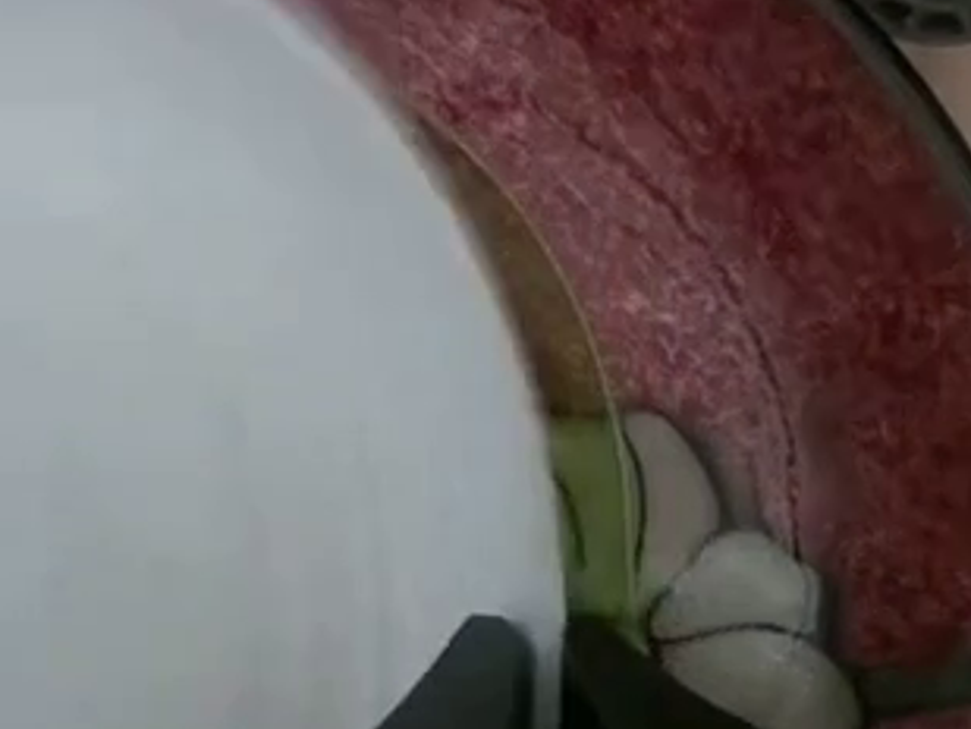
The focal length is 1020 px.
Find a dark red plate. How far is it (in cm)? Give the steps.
Location: (708, 136)
Edges: (624, 401), (970, 162)
Span in the image = √((970 - 624)² + (401 - 162)²) = 421 px
True span ≈ 5.4 cm
Distance = focal length × true span / span in the image = 1020 × 5.4 / 421 = 13.1 cm
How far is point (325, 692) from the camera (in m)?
0.131
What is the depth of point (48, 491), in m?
0.140
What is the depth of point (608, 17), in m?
0.147
